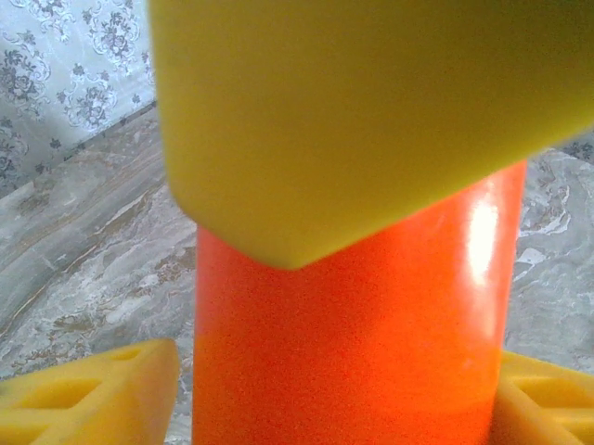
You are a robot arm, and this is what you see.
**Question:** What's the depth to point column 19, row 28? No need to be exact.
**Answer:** 0.33 m.

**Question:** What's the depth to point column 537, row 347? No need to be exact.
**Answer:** 0.34 m.

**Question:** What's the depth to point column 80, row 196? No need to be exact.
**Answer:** 0.39 m.

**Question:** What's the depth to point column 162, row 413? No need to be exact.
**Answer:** 0.08 m.

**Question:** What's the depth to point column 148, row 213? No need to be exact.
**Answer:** 0.38 m.

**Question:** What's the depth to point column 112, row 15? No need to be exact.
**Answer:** 0.40 m.

